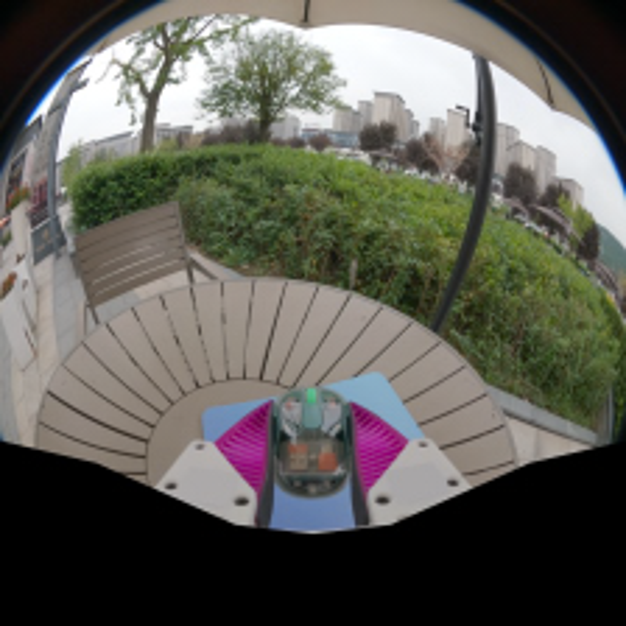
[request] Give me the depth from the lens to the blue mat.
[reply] 12.6 inches
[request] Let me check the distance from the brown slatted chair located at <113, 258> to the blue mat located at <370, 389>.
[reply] 37.0 inches
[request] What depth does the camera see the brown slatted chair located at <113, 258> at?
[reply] 25.8 inches
